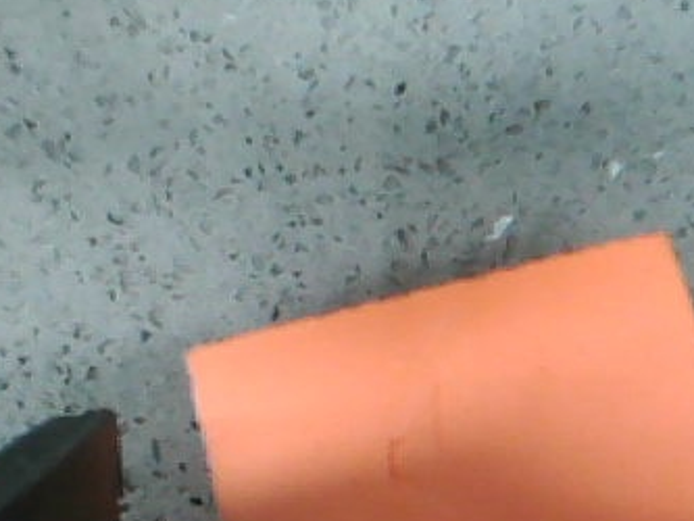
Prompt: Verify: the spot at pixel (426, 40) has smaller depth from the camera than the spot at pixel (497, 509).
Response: no

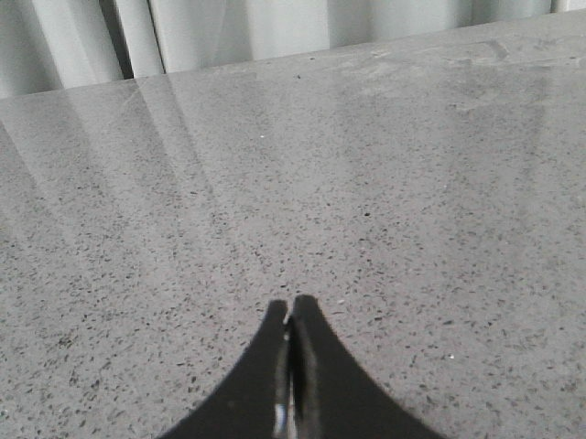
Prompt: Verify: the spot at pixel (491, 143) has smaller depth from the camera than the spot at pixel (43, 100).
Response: yes

